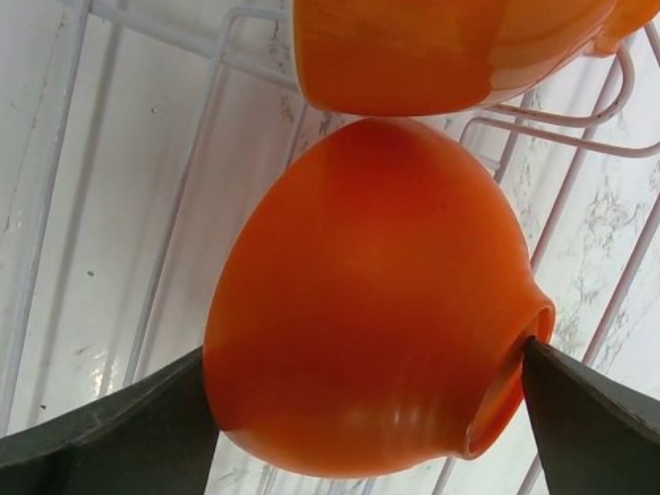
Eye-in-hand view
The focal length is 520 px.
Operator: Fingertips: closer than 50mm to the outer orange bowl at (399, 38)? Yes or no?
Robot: No
